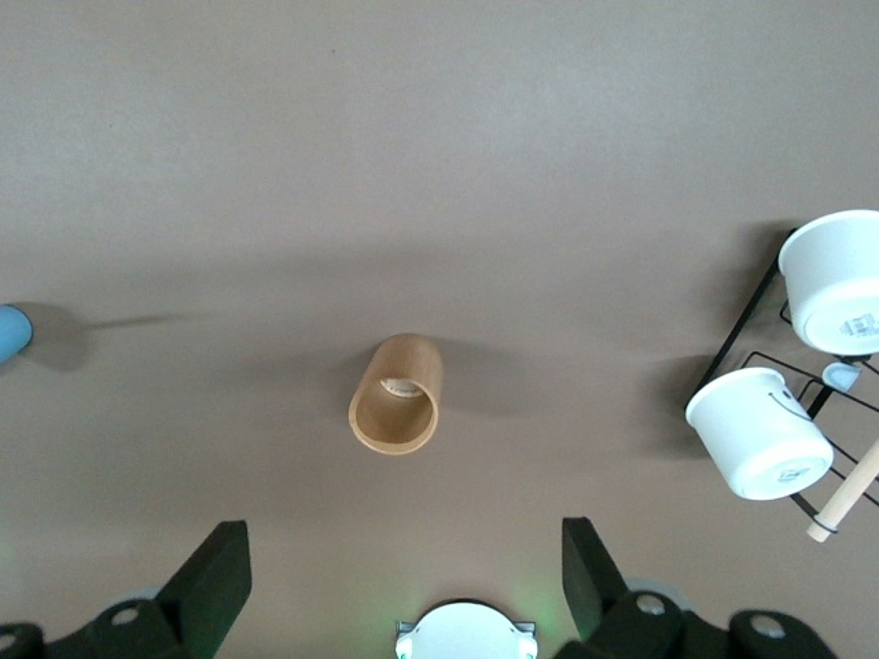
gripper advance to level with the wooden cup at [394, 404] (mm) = 395
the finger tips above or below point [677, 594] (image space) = above
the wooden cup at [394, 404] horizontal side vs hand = left
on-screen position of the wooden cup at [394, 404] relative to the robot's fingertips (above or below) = above
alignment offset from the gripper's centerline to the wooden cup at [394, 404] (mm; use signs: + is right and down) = -36, 63
